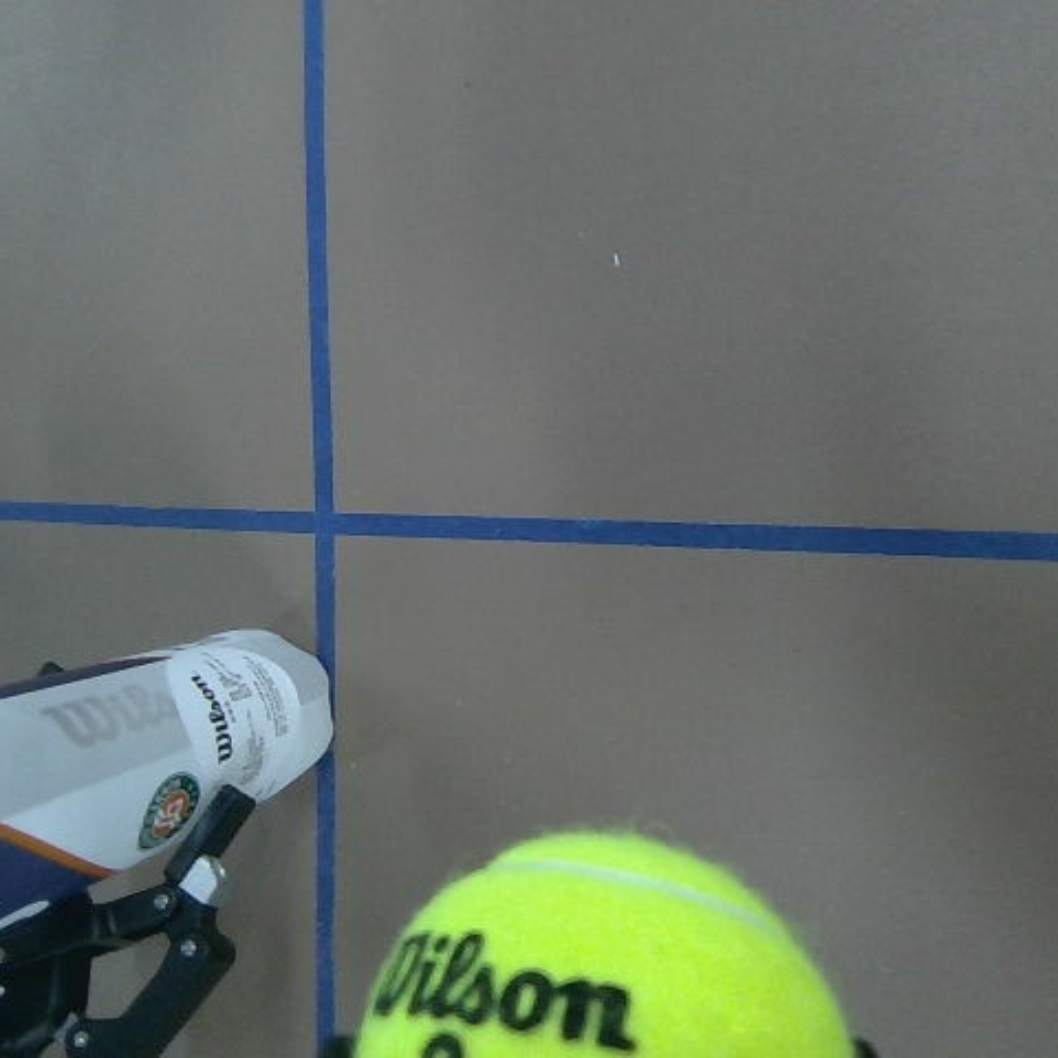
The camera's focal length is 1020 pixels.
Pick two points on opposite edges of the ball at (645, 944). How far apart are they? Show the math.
Physical size ≈ 5.3 cm
Edges: (397, 944), (799, 944)
Size in the image = 799 - 397 = 402 px
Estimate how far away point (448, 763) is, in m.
0.46
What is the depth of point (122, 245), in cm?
50.8
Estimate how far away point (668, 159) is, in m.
0.41
